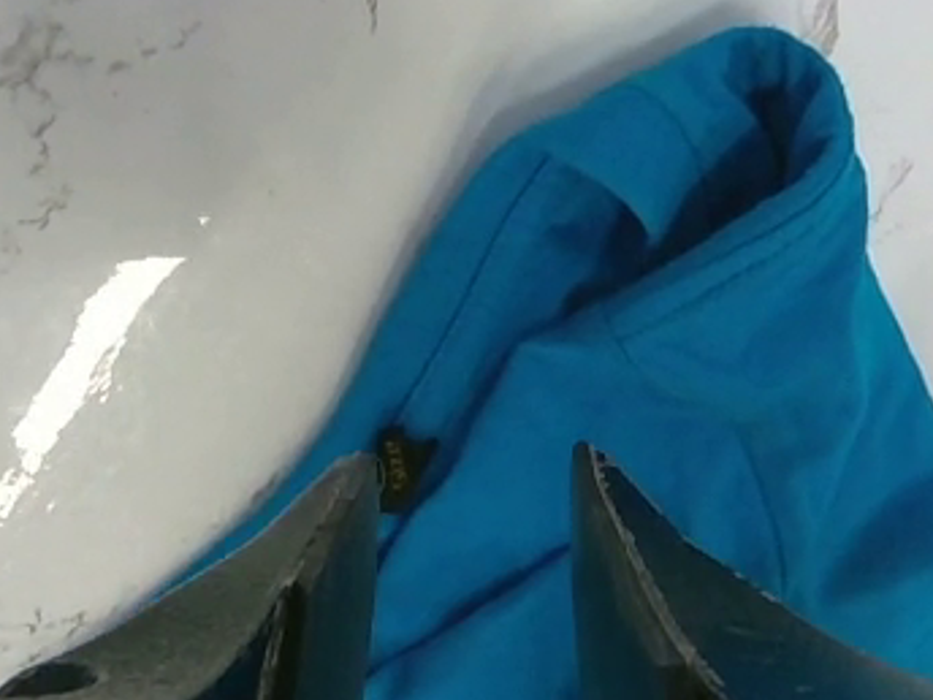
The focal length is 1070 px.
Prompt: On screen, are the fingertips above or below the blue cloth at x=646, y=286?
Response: The fingertips appear below the blue cloth at x=646, y=286 in the picture.

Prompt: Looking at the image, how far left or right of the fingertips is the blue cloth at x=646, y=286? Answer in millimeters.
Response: That's 32 mm right.

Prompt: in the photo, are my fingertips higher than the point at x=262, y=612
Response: Yes.

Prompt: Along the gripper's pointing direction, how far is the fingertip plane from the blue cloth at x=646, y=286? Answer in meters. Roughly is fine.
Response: The blue cloth at x=646, y=286 is 0.05 m ahead.

